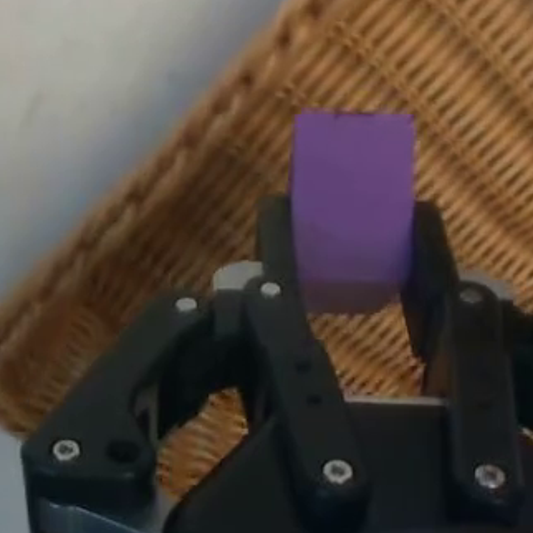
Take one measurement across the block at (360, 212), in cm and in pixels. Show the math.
Actual span ≈ 2.6 cm
Endpoints: (292, 212), (412, 212)
Span in the image = 412 − 292 = 120 px
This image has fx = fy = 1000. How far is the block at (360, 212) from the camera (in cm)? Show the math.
Distance from the camera = focal length × actual span / span in the image = 1000 × 2.6 / 120 = 21.7 cm
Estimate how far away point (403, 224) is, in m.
0.215
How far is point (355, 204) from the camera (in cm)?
21.6
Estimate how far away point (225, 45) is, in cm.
33.8
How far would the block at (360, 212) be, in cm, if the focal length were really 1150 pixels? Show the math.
Distance from the camera = focal length × actual span / span in the image = 1150 × 2.6 / 120 = 24.9 cm
